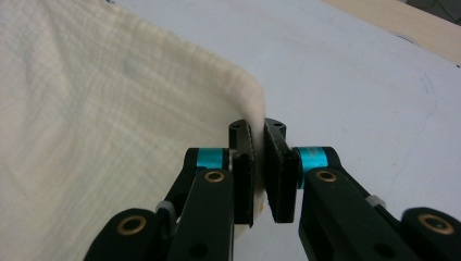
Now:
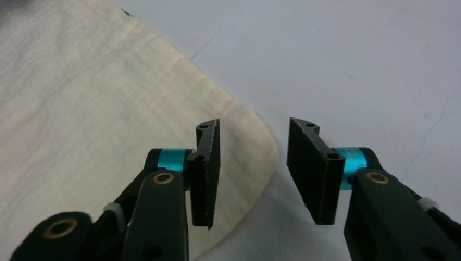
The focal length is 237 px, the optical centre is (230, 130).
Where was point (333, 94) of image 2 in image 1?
[331, 140]
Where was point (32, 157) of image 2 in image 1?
[69, 174]
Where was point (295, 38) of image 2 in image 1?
[302, 91]
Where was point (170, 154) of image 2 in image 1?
on the gripper
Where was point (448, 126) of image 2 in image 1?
[408, 172]
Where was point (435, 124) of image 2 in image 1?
[400, 170]
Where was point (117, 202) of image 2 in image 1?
on the gripper
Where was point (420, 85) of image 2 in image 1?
[390, 140]
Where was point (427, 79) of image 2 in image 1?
[395, 136]
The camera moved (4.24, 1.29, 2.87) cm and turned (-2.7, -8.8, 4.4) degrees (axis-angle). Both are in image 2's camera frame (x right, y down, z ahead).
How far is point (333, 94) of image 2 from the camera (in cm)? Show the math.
Same point in image 1: (331, 140)
Lens distortion: small
Corrected for the turn = (331, 140) rotated by (2.7, 8.8, -4.4) degrees = (377, 119)
Disparity in x = 377 − 333 = 44 px
Pixels from centre = 377 − 230 = 147 px
Depth = (focal length × move right − pixels from centre × move ahead) / disparity = (237 × 4.24 − 147 × 2.87) / 44 = (1004.88 − 421.89) / 44 = 582.99 / 44 = 13.2 cm
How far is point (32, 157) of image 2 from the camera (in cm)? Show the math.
Same point in image 1: (69, 174)
Lens distortion: small
Corrected for the turn = (69, 174) rotated by (2.7, 8.8, -4.4) degrees = (121, 169)
Disparity in x = 121 − 32 = 89 px
Pixels from centre = 121 − 230 = -109 px
Depth = (focal length × move right − pixels from centre × move ahead) / disparity = (237 × 4.24 − (-109) × 2.87) / 89 = (1004.88 − (-312.83)) / 89 = 1317.71 / 89 = 14.8 cm
